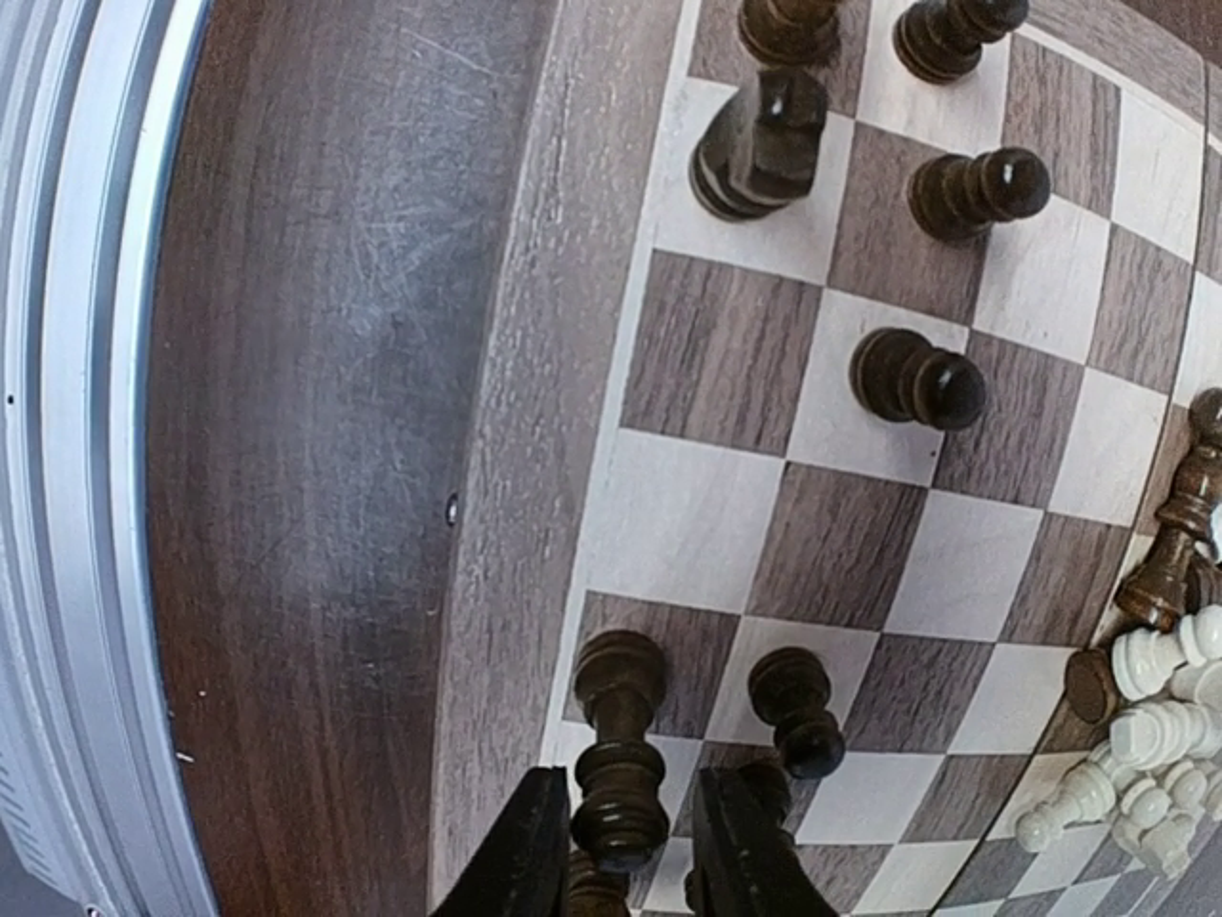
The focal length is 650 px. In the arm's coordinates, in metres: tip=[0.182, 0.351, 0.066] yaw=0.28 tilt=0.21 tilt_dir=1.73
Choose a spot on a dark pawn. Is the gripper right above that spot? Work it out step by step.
Dark pawn: pixel (961, 195)
Where the gripper would land: (631, 800)
Error right in the picture ≈ 0.054 m
Error up in the picture ≈ 0.093 m
Picture right, in the arm's axes = (cos(yaw), sin(yaw)) = (cos(0.28), sin(0.28)) = (0.961, 0.276)
Picture up, in the arm's axes = (-sin(yaw), cos(yaw)) = (-0.276, 0.961)
Move = error right * picture right + error up * picture up = 0.054 * (0.961, 0.276) + 0.093 * (-0.276, 0.961) = (0.026, 0.104) m
New position = tip + move = (0.182, 0.351) + (0.026, 0.104) = (0.208, 0.455) m
Distance to move = sqrt(0.026^2 + 0.104^2) = 0.107 m
Lined up (within 0.02 m)? 0.107 >= 0.02, so no
